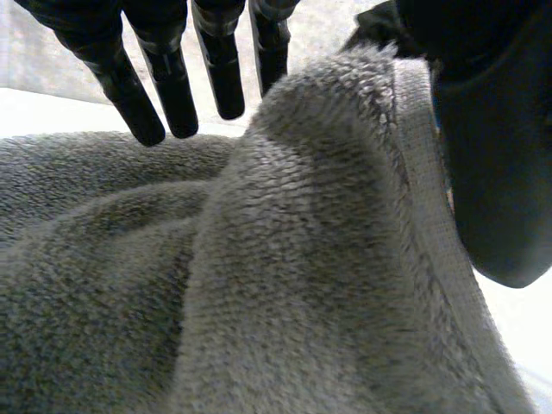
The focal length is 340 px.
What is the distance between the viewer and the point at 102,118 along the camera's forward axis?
56.2 centimetres

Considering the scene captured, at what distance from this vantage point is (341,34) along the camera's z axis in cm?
91.2

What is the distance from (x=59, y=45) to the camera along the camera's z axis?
56.9 centimetres

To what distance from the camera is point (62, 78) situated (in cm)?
59.2

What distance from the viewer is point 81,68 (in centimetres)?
60.0

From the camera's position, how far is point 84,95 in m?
0.622

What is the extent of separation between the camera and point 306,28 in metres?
0.841
